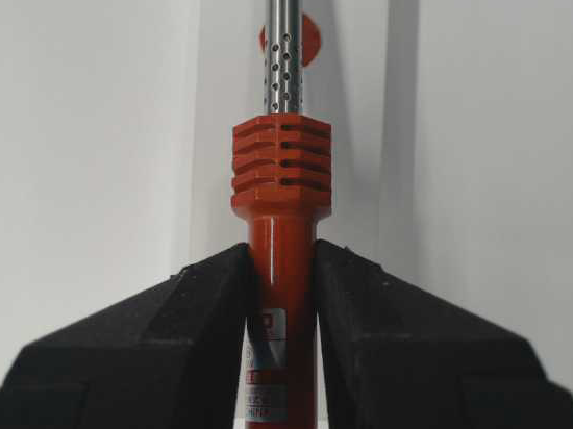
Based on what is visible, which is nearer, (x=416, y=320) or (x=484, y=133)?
(x=416, y=320)

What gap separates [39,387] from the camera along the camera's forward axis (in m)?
0.072

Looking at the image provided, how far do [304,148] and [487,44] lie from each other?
98 mm

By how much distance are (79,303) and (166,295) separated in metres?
0.113

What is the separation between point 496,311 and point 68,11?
0.543 feet

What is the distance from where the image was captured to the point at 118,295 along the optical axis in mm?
210

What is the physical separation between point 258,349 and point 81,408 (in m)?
0.079

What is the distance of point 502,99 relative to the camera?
0.219m

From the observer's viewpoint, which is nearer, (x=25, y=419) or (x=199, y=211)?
(x=25, y=419)

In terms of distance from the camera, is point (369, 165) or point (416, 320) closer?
point (416, 320)

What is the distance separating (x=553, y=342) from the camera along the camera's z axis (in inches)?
8.42

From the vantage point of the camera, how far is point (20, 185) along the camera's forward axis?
211 mm

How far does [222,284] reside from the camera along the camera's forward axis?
11.4cm

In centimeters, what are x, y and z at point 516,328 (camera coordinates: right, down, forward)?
(7.3, 3.6, 21.4)

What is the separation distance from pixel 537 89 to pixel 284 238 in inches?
4.57

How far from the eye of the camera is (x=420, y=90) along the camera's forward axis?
8.60 inches

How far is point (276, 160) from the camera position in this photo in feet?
0.499

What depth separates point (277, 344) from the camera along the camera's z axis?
0.145 m

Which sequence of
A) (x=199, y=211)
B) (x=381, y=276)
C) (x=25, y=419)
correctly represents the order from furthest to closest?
1. (x=199, y=211)
2. (x=381, y=276)
3. (x=25, y=419)

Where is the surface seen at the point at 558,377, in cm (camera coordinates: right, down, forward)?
(8.6, 5.2, 21.3)

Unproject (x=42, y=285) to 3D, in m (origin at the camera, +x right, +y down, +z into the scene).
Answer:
(-0.076, 0.022, 0.209)

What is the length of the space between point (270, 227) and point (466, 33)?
111 millimetres

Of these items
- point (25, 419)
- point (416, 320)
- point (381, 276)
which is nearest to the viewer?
point (25, 419)
